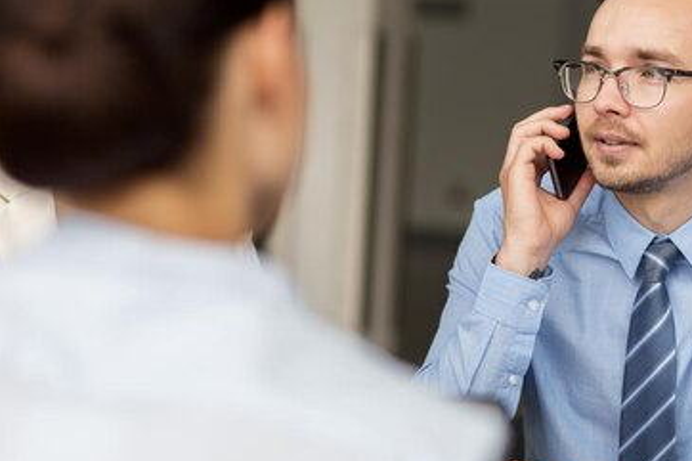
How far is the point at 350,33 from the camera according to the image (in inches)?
335

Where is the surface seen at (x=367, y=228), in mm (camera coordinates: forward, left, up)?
(8567, -114, 10)

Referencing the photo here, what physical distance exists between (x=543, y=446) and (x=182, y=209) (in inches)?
68.5

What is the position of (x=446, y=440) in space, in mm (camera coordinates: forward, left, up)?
(1149, -70, -146)

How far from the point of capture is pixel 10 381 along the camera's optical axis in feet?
3.72

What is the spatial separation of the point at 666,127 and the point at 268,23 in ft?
5.83

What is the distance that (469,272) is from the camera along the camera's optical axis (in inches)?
117

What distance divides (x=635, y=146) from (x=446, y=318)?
0.46 metres

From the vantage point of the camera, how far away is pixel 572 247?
2950 millimetres

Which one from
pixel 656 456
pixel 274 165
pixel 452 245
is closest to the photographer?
pixel 274 165

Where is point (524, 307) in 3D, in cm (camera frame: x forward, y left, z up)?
(272, -29, -13)

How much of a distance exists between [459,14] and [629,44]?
1747 cm

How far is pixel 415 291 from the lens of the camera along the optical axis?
1725cm

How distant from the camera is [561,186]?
9.60 ft

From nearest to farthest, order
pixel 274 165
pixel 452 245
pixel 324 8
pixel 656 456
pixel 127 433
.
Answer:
pixel 127 433 → pixel 274 165 → pixel 656 456 → pixel 324 8 → pixel 452 245

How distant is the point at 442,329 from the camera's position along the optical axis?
9.52 ft

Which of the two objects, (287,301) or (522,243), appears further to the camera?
(522,243)

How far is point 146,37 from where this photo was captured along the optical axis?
3.96 feet

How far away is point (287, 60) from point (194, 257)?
0.19m

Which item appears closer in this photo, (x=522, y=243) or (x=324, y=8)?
(x=522, y=243)

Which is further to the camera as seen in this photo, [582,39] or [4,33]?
[582,39]

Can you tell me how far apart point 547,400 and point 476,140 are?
1739 cm

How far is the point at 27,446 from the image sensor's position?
3.64ft
